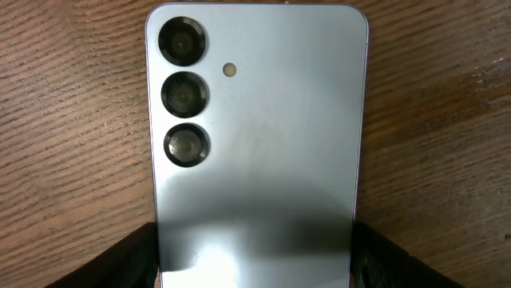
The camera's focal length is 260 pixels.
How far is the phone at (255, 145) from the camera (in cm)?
8.8
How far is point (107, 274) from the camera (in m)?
0.06
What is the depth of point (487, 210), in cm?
10.3
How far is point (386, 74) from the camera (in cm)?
9.3
